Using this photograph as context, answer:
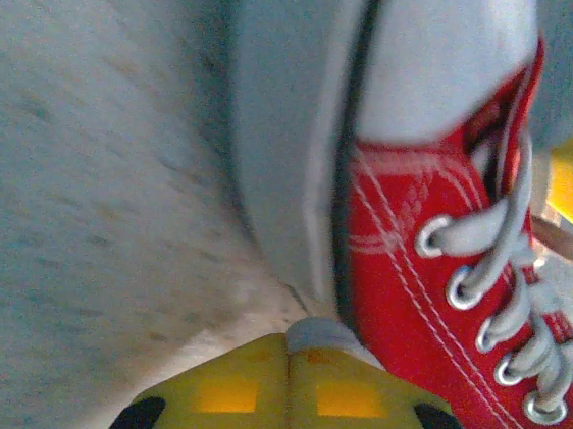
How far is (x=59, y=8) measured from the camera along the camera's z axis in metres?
0.068

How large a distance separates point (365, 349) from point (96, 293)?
5.9cm

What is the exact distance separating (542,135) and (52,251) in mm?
219

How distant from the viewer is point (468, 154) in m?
0.086

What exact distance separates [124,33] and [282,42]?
0.032 metres

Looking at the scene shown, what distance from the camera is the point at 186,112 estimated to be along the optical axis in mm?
86

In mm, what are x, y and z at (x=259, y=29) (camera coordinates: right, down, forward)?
(-5, -32, 68)

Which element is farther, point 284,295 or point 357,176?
point 284,295

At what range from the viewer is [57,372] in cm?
8.0

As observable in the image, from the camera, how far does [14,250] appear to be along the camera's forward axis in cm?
7.1

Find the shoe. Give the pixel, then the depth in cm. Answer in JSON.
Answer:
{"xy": [416, 307], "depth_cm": 8.3}

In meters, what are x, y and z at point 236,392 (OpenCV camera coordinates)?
(-0.009, 0.032, 0.072)

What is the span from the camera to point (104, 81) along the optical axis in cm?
7.4

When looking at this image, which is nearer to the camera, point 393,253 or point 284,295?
point 393,253

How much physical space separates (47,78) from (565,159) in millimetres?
174

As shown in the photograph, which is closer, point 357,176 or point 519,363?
point 357,176

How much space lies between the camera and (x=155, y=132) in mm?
82

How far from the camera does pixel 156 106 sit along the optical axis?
0.081 meters
